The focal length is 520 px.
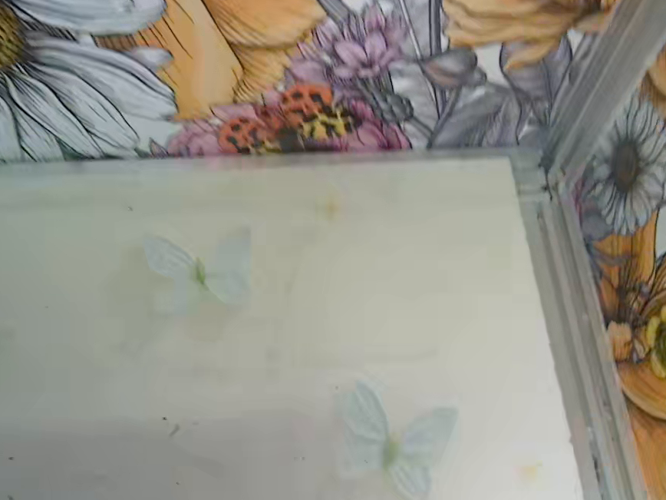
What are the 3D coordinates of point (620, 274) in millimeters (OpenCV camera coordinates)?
(296, 25, 509)

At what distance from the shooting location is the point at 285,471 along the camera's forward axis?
42.4 cm

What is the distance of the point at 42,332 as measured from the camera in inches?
19.23

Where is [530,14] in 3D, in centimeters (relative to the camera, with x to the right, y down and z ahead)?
(17.8, -19.1, 48.1)

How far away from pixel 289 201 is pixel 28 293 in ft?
0.847

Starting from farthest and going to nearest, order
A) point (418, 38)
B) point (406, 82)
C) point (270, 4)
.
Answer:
point (406, 82) > point (418, 38) > point (270, 4)

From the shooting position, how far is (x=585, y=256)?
575 millimetres

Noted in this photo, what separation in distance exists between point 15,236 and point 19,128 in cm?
10.5

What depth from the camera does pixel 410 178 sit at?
0.571 meters

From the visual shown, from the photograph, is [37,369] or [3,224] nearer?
[37,369]

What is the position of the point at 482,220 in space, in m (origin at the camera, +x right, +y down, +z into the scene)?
(0.160, -0.026, 0.545)

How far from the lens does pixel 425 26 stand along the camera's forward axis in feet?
1.600

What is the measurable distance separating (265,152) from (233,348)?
0.227 metres

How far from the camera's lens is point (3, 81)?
522 mm

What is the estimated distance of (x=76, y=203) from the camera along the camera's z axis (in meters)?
0.555

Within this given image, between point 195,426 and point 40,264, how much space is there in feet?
0.715

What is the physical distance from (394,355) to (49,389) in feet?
1.006

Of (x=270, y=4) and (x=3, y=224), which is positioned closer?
(x=270, y=4)

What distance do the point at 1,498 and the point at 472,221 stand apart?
19.11 inches

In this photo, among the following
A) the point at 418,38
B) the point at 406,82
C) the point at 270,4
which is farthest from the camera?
the point at 406,82

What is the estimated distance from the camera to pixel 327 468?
1.391ft

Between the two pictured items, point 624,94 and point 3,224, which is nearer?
point 624,94

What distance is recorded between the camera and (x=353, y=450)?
43.1 cm
